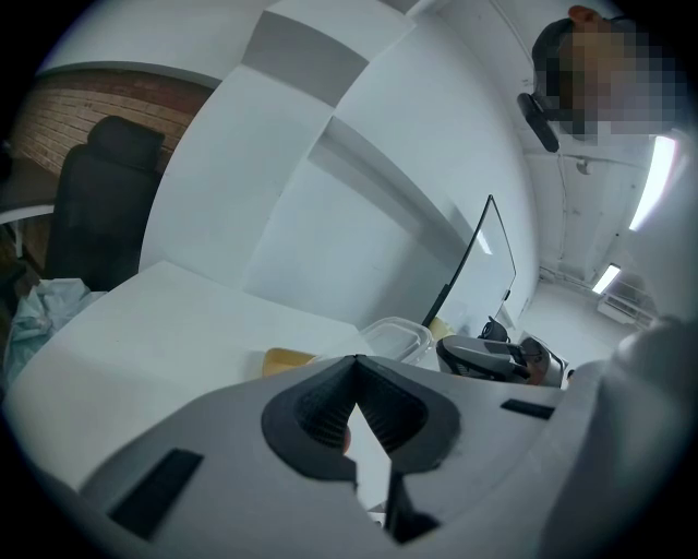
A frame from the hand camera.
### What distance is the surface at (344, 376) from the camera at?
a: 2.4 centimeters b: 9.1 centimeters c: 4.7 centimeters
b

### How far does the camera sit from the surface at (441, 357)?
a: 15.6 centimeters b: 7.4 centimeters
a

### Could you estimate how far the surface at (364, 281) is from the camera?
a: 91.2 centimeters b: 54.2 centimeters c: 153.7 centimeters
a

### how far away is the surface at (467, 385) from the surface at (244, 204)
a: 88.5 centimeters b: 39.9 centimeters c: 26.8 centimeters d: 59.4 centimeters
d

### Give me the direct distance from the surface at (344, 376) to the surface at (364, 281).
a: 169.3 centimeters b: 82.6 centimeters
b

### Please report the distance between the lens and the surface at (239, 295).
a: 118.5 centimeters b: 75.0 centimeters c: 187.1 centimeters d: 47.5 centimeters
d

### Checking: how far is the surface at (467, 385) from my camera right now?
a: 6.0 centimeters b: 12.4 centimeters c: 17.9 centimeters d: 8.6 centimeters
a

